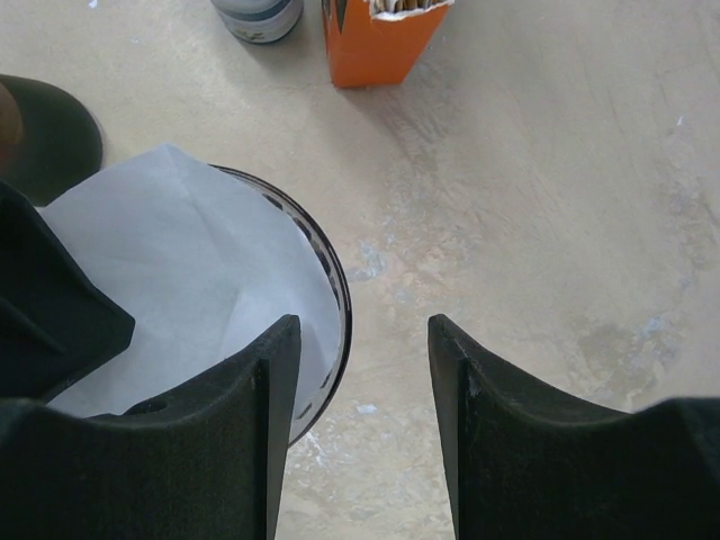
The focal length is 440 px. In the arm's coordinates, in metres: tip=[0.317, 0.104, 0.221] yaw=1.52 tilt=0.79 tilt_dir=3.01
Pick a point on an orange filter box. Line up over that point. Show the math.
Orange filter box: at (374, 44)
Going straight down, the gripper lands at: (347, 268)
Error right in the image ≈ 0.014 m
Error up in the image ≈ 0.140 m
Image right, in the arm's axes = (cos(yaw), sin(yaw)) = (cos(1.52), sin(1.52)) = (0.051, 0.999)
Image up, in the arm's axes = (-sin(yaw), cos(yaw)) = (-0.999, 0.051)
Move = error right × image right + error up × image up = 0.014 × (0.051, 0.999) + 0.140 × (-0.999, 0.051) = (-0.139, 0.021) m
Target = tip + move = (0.317, 0.104) + (-0.139, 0.021) = (0.178, 0.125) m
Distance to move = √((-0.139)² + 0.021²) = 0.141 m
Already lined up (within 0.02 m)? 0.141 ≥ 0.02, so no
